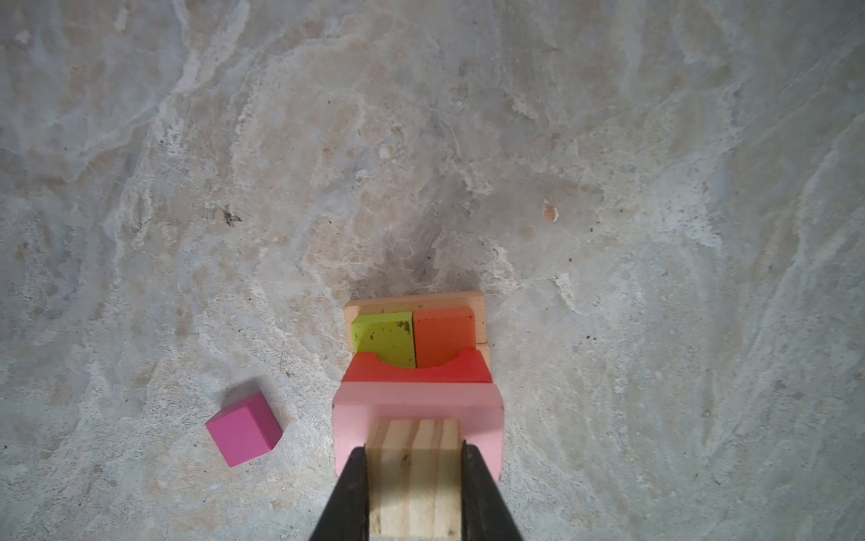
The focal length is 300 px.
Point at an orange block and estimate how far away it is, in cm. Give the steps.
Pixel: (443, 327)
Edges: (414, 340), (474, 334)
Apparent size = √((474 − 414)² + (340 − 334)²) = 60 px
Actual size ≈ 2.9 cm
Distance from the camera = focal length × actual size / apparent size = 300 × 2.9 / 60 = 14.5 cm
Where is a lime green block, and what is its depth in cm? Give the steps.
Pixel: (383, 333)
Edges: (354, 344), (413, 339)
Apparent size = √((413 − 354)² + (344 − 339)²) = 59 px
Actual size ≈ 2.9 cm
Distance from the camera = focal length × actual size / apparent size = 300 × 2.9 / 59 = 14.7 cm
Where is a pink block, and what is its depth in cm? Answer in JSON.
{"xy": [244, 429], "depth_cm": 17.6}
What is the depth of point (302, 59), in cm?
15.4
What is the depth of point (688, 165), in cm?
15.7
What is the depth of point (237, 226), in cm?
17.0
